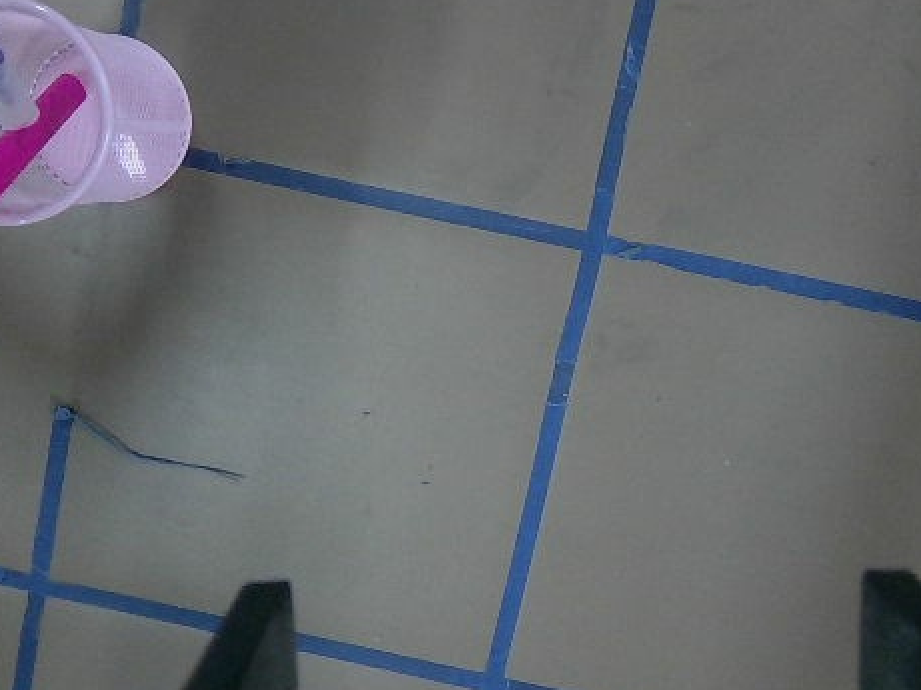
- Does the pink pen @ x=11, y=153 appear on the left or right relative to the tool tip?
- Left, judging by the image.
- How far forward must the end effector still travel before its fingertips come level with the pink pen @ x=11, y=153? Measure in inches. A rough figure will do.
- 8 inches more.
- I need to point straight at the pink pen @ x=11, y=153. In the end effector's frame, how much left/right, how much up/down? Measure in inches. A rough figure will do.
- Shift 8 inches to the left and 3 inches up.
